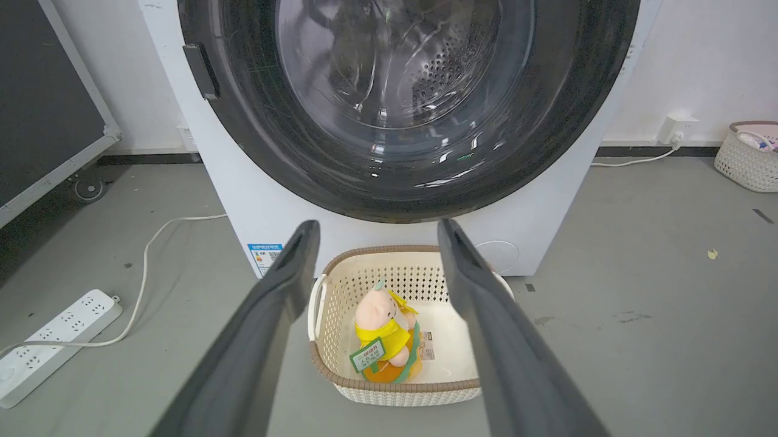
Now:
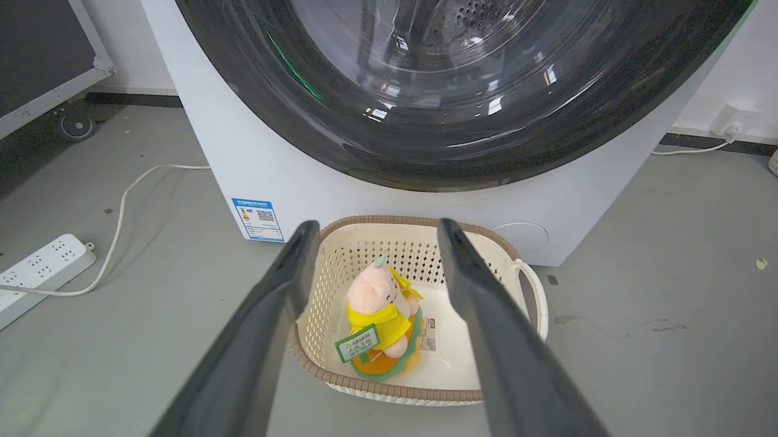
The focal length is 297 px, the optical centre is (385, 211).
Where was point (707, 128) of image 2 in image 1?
[655, 138]
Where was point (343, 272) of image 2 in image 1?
[348, 299]
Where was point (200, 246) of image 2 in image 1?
[217, 289]
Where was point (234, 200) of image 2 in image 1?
[249, 245]
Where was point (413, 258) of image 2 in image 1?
[407, 281]
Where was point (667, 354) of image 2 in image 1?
[634, 341]
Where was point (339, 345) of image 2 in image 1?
[352, 357]
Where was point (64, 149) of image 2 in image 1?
[77, 211]
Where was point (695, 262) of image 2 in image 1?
[653, 259]
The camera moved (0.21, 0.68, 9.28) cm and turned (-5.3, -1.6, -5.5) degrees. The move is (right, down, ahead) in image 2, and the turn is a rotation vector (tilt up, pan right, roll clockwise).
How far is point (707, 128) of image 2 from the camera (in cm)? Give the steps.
Same point in image 1: (655, 138)
Lens distortion: too large to triangulate
Depth by eye ≈ 86.3 cm
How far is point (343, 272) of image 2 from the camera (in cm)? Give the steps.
Same point in image 1: (348, 299)
Lens distortion: small
With the camera's turn undone = (348, 299) rotated by (5.3, 1.6, 5.5) degrees = (350, 266)
Disparity in x = 350 − 343 = 7 px, too small to triangulate
Depth by eye ≈ 49.1 cm
